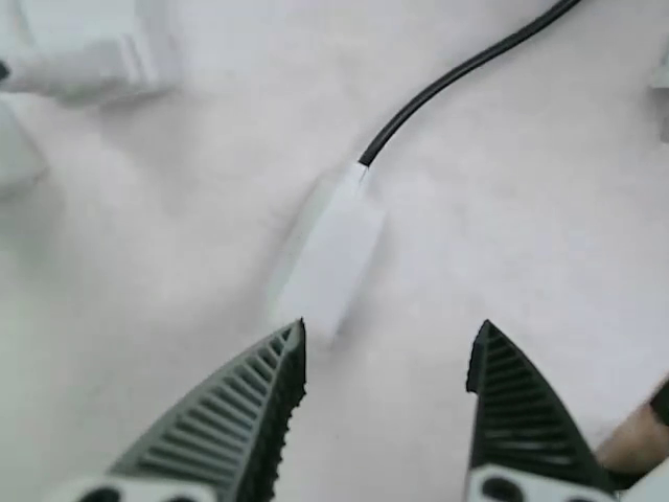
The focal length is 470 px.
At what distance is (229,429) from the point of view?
0.09 meters

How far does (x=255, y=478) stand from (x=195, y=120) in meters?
0.11

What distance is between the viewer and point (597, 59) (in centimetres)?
14.6

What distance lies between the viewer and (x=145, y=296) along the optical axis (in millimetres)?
180

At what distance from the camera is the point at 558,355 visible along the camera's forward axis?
18.8cm

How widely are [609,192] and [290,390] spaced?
128 mm

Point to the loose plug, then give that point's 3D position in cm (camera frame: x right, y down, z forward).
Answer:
[329,252], at (-0.2, -0.1, 17.1)

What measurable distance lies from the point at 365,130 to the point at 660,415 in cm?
16.0

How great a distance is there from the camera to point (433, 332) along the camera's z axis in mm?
185

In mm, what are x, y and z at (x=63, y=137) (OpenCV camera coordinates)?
(-90, -39, 157)

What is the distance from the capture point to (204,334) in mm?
187

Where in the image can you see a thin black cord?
(460, 73)

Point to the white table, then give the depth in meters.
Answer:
(544, 209), 0.165 meters

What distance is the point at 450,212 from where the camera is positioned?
166mm

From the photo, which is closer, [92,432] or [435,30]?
[435,30]

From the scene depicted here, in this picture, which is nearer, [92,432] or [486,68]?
[486,68]

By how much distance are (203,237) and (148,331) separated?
0.05 meters

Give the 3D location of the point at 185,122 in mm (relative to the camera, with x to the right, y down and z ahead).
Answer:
(-49, -43, 155)

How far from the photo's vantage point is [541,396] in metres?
0.10

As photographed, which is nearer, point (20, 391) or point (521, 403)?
point (521, 403)
